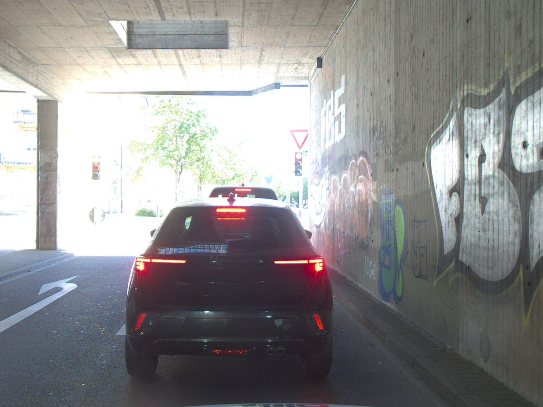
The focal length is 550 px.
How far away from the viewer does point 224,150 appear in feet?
257

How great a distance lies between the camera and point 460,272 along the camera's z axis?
5.48m

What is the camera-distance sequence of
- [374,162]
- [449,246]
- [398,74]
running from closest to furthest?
[449,246], [398,74], [374,162]

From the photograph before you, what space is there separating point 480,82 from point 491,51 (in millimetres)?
298

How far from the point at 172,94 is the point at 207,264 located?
1398 centimetres

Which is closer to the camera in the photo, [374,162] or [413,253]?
[413,253]

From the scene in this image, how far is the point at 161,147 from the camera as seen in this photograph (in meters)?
53.8

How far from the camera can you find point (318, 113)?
14.4 m

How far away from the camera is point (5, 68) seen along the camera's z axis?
37.9ft

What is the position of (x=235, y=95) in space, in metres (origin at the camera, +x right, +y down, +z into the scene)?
(-1.16, -3.32, 17.55)

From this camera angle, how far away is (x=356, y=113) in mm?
10023

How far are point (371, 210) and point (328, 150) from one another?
4.09 metres

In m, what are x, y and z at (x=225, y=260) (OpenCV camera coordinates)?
(-0.36, 0.42, 4.22)

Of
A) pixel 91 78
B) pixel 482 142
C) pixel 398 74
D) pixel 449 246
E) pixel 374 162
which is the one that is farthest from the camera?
pixel 91 78

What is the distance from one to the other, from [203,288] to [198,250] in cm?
29

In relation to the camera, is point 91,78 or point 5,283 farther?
point 91,78

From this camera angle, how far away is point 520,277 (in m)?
4.34

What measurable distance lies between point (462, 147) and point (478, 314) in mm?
1535

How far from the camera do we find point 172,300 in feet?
14.1

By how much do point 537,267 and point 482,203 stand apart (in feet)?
3.43

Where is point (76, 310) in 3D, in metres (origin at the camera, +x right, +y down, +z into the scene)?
(-2.67, 1.41, 7.46)

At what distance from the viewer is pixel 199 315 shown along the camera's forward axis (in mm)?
4359

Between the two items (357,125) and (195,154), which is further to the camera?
(195,154)
